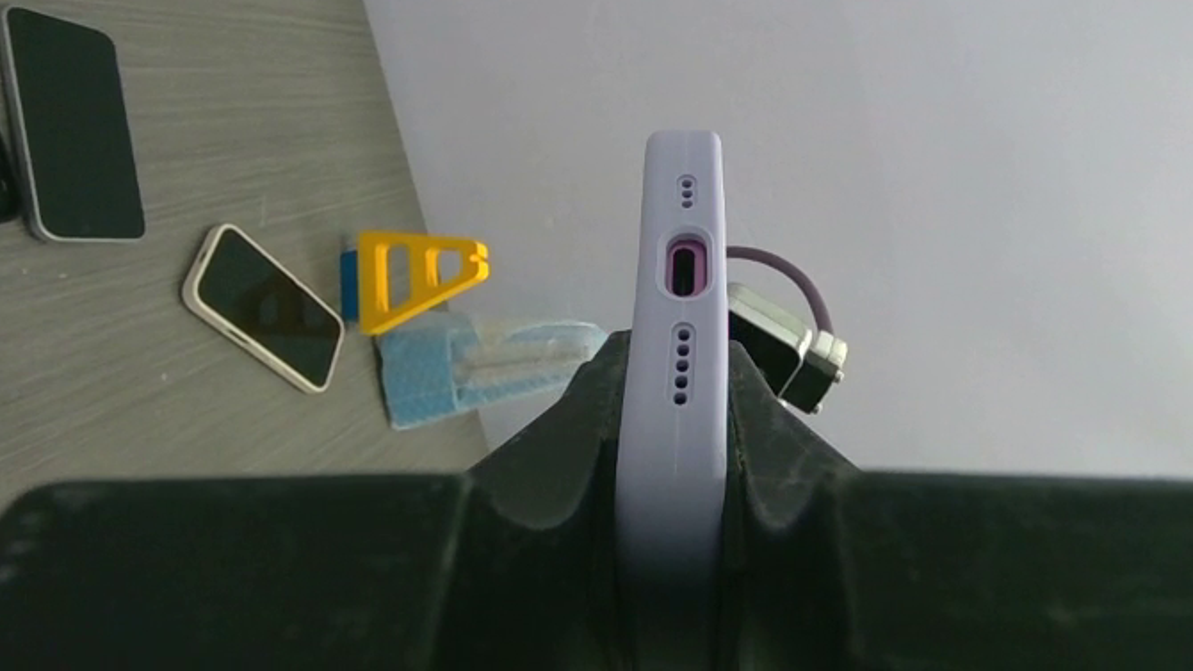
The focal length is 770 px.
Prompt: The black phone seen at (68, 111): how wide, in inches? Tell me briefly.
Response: The true width of the black phone seen at (68, 111) is 2.8 in.

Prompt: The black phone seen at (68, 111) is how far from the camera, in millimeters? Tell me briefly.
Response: From the lens, the black phone seen at (68, 111) is about 485 mm away.

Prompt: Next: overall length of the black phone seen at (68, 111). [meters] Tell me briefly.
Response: Along its longest axis, the black phone seen at (68, 111) measures 0.148 m.

